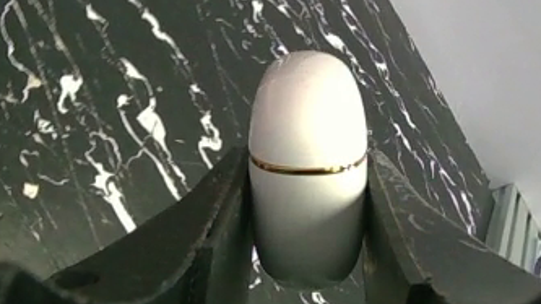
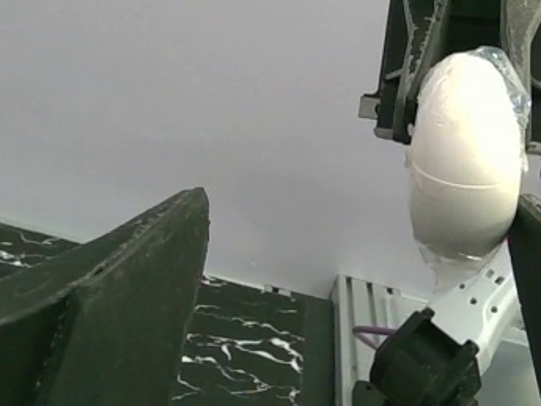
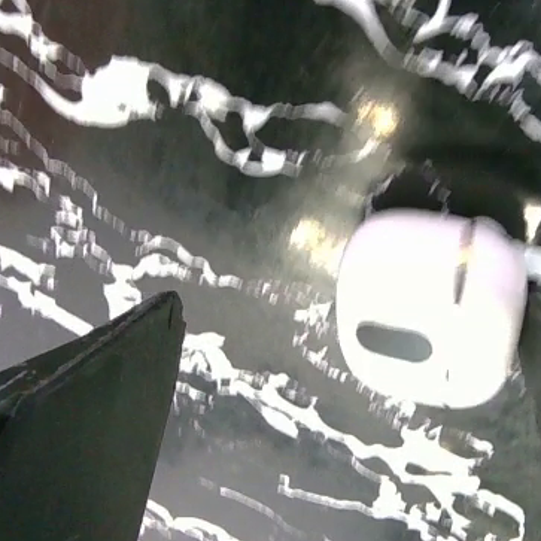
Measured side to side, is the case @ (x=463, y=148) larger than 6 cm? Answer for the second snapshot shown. no
